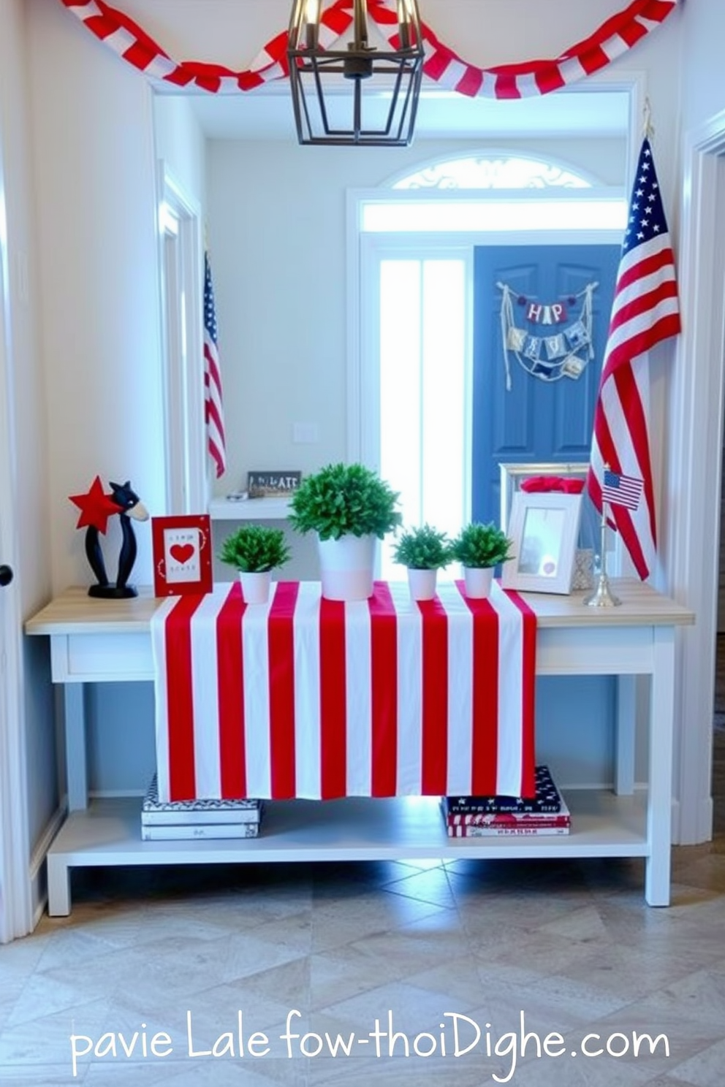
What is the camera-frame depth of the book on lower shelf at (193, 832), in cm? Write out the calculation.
Edge pixels: (141, 833), (258, 831)
Actual span across the line of sight ≈ 30.7 cm
Apparent span = sqrt((258 - 141)^2 + (833 - 831)^2) = 117 px
Focal length ≈ 1070 px
Depth = focal length * actual span / apparent span = 1070 * 30.7 / 117 = 280.8 cm
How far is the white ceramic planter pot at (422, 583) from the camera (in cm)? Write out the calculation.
Edge pixels: (422, 569), (422, 601)
Actual span across the line of sight ≈ 8.4 cm
Apparent span = 601 - 569 = 32 px
Depth = focal length * actual span / apparent span = 1070 * 8.4 / 32 = 280.9 cm
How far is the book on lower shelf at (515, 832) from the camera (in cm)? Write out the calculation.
Edge pixels: (447, 831), (569, 831)
Actual span across the line of sight ≈ 31.9 cm
Apparent span = 569 - 447 = 122 px
Depth = focal length * actual span / apparent span = 1070 * 31.9 / 122 = 279.8 cm
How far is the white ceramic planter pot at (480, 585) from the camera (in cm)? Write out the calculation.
Edge pixels: (478, 567), (478, 599)
Actual span across the line of sight ≈ 8.3 cm
Apparent span = 599 - 567 = 32 px
Depth = focal length * actual span / apparent span = 1070 * 8.3 / 32 = 277.5 cm
